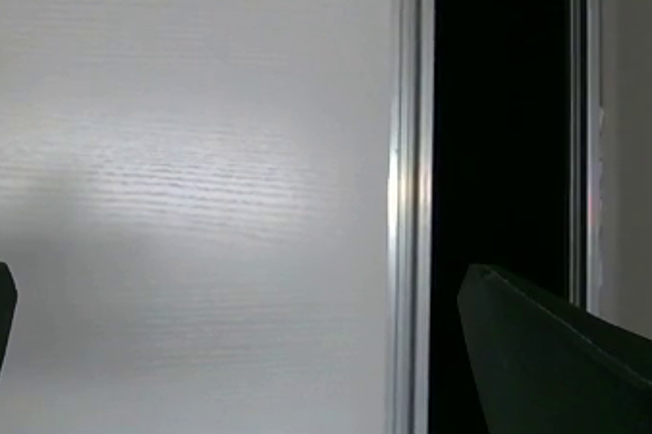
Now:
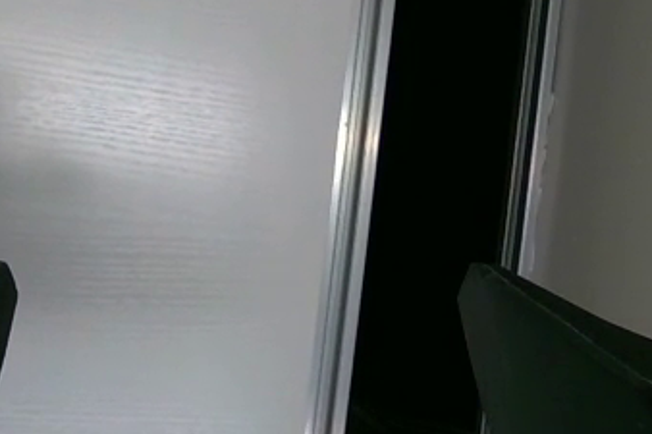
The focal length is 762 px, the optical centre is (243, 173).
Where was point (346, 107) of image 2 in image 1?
[394, 133]
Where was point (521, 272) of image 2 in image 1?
[591, 286]
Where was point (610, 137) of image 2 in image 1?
out of view
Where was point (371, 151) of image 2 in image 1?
[423, 173]
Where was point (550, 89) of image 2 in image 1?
[599, 104]
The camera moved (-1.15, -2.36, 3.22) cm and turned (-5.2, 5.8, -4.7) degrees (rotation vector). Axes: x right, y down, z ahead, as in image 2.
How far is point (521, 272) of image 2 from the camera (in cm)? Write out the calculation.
Same point in image 1: (591, 286)
Lens distortion: small
Without the rotation = (591, 286) rotated by (5.2, -5.8, 4.7) degrees = (492, 237)
Disparity in y = 237 - 272 = -35 px
Pixels from centre = 237 - 173 = 64 px
Depth = (focal length * move down - pixels from centre * move ahead) / disparity = (762 * (-2.36) - 64 * 3.22) / (-35) = (-1798.32 - 206.08) / (-35) = -2004.4 / (-35) = 57.3 cm
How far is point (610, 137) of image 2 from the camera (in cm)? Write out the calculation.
Same point in image 1: out of view, so can't triangulate
Estimated depth ~ 53.8 cm
